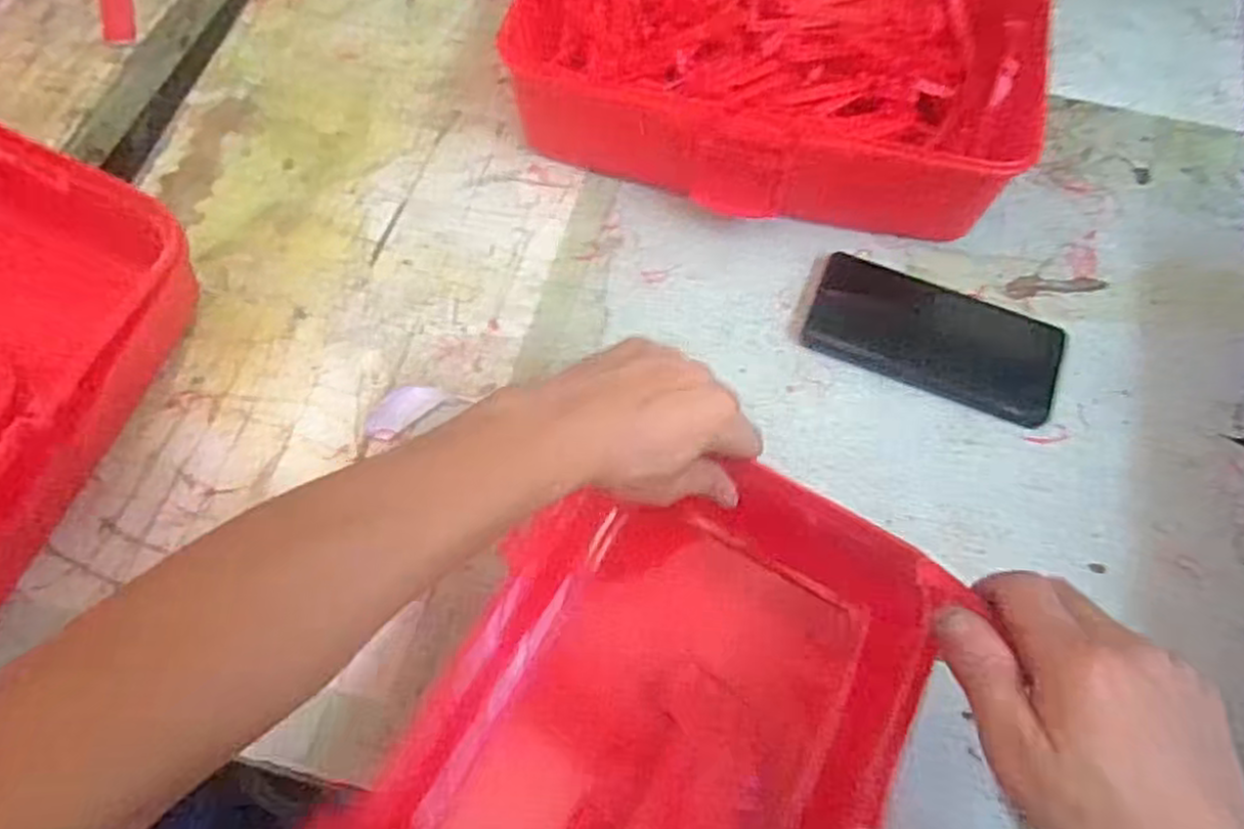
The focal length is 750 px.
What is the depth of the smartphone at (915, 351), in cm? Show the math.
Opposite edges: (809, 294), (1058, 381)
Physical size parallel to the image plane ≈ 18.0 cm
Size in pixels = sqrt((1058 - 809)^2 + (381 - 294)^2) = 264 px
Depth = focal length * physical size / size in pixels = 750 * 18.0 / 264 = 51.1 cm
